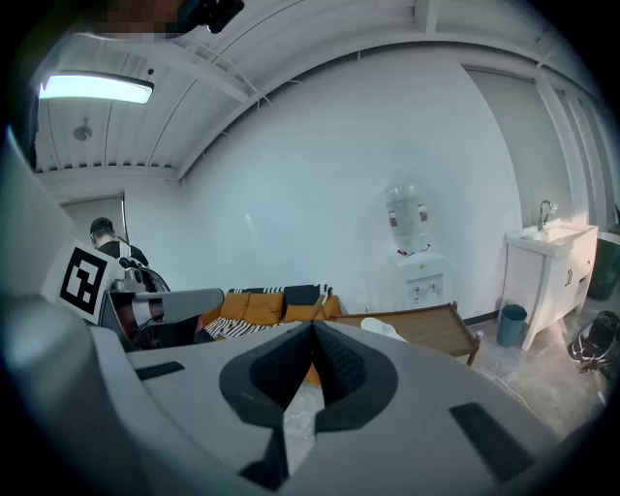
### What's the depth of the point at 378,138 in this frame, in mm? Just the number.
925

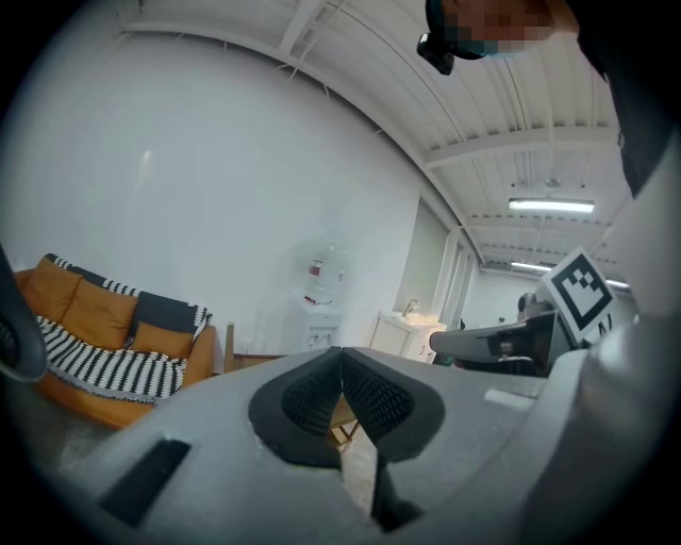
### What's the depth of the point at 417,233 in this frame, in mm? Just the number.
2408

